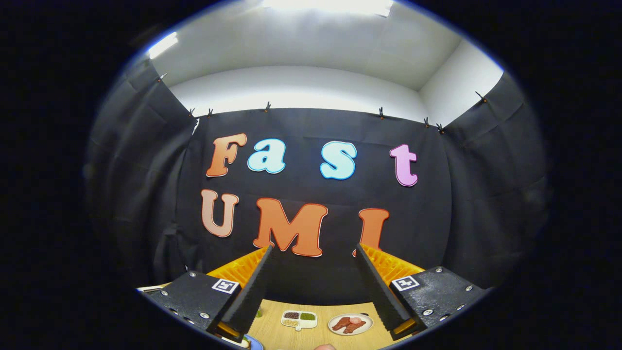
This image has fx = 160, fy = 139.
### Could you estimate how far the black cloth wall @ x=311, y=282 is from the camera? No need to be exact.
61 cm from the camera.

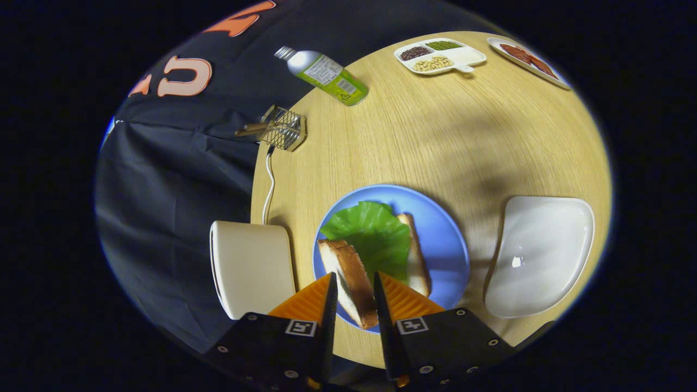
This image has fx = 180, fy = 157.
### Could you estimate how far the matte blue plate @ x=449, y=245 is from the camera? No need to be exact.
14 cm from the camera.

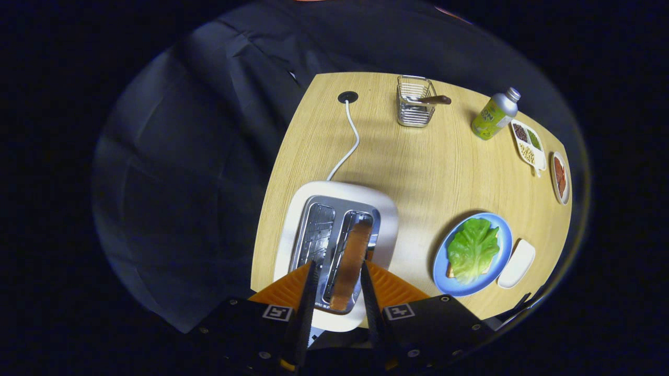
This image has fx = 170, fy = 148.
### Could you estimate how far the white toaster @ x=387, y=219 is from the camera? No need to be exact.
17 cm from the camera.

